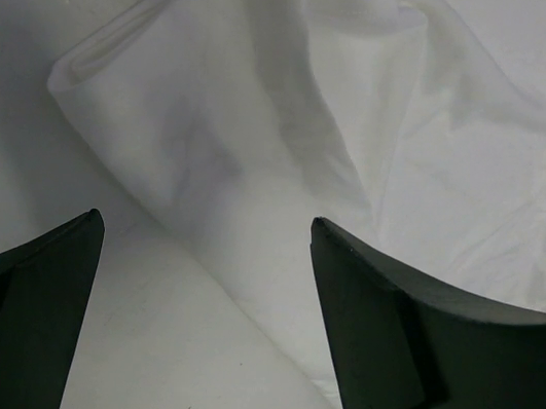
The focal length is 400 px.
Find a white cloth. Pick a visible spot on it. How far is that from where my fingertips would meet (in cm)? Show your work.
Where the fingertips would meet: pixel (205, 224), depth: about 14.9 cm
White cloth: pixel (275, 91), depth: about 18.8 cm
Forward = object depth - fingertip depth = 18.8 - 14.9 = 3.9 cm
Right of the fingertips: about 3.1 cm
Down from the fingertips: about -5.7 cm
Distance = sqrt(forward^2 + right^2 + down^2) = sqrt(3.9^2 + 3.1^2 + (-5.7)^2) = 7.6 cm
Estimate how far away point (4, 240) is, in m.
0.17
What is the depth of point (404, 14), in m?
0.20
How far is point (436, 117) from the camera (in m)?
0.25
